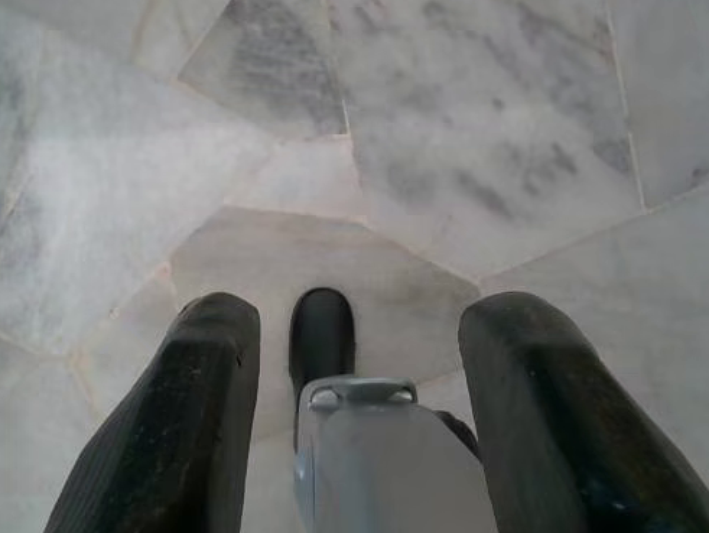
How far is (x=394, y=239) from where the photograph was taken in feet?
2.13

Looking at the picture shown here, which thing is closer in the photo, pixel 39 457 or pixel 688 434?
pixel 39 457

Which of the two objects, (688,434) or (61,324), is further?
(688,434)

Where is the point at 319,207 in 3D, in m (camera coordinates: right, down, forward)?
(-0.038, -0.064, 0.640)

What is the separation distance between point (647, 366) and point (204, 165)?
549mm

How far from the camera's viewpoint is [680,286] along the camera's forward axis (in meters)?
0.69

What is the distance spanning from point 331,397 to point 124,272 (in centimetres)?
33.4

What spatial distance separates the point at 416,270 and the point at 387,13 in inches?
11.23

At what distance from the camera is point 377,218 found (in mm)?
647

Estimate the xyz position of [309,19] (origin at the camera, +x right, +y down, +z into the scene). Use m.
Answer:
(-0.050, -0.269, 0.645)

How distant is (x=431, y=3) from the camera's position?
0.66m

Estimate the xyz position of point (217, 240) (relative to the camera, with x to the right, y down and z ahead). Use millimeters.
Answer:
(-148, -28, 627)

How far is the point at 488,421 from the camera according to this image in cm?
8.9

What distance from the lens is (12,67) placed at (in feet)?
2.01

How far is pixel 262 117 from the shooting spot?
636 millimetres

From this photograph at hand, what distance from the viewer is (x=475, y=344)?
9.5 cm

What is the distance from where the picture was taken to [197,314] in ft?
0.28

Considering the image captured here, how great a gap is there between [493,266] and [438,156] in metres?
0.14

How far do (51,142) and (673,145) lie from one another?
27.34 inches
